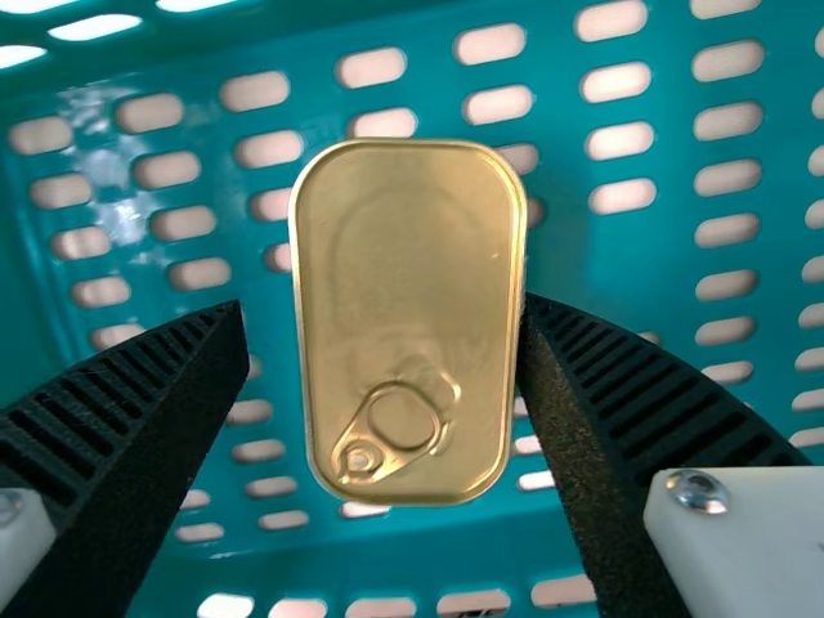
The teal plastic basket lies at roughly 165 mm from the camera.
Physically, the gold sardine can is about 99 mm in length.
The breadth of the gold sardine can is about 56 mm.
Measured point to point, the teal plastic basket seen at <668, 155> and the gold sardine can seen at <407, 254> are 103 mm apart.
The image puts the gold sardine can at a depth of 122 mm.
